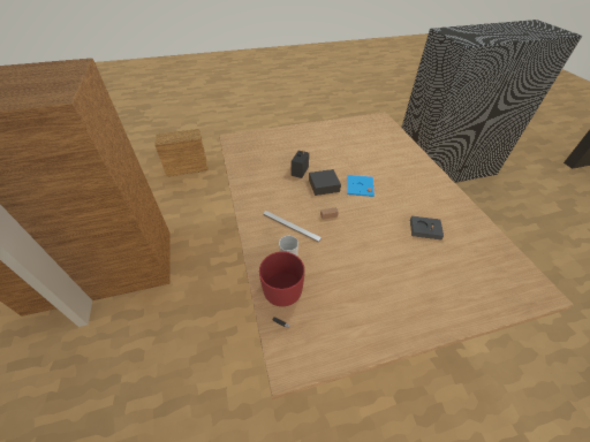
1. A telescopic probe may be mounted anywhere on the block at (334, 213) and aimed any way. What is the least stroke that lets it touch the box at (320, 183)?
0.103 m
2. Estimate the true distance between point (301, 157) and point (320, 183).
0.147 m
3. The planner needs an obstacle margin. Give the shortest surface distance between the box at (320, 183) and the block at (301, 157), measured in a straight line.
0.029 m
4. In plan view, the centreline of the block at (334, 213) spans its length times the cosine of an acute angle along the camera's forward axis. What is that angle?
76 deg
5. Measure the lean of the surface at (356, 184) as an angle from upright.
89 deg
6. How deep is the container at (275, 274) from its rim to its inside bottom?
0.097 m
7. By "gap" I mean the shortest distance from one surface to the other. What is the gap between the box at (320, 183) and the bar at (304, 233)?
0.176 m
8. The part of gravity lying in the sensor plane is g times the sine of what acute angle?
43 deg
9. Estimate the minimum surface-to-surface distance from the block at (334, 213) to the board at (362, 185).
0.112 m
